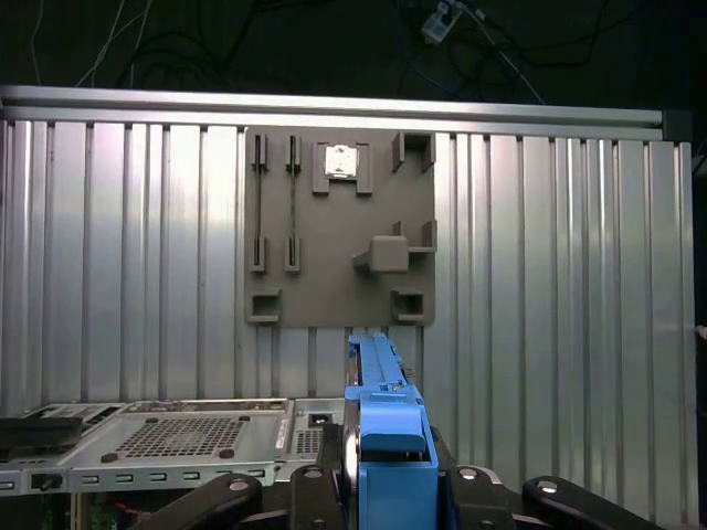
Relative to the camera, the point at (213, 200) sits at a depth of 0.473 meters.
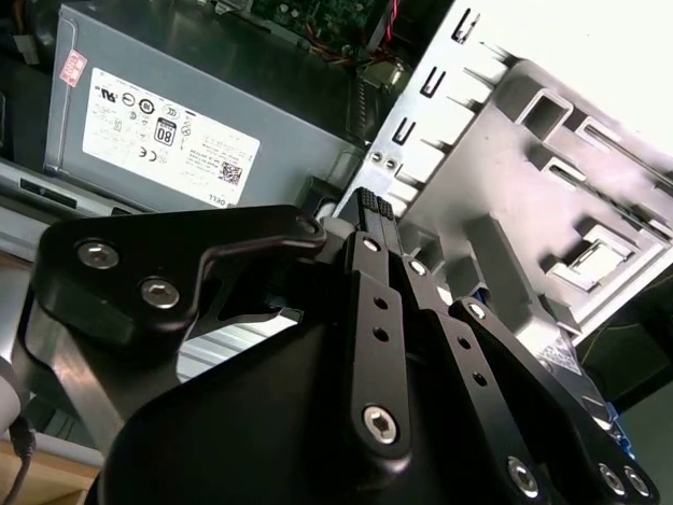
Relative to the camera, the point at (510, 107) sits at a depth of 0.312 meters.
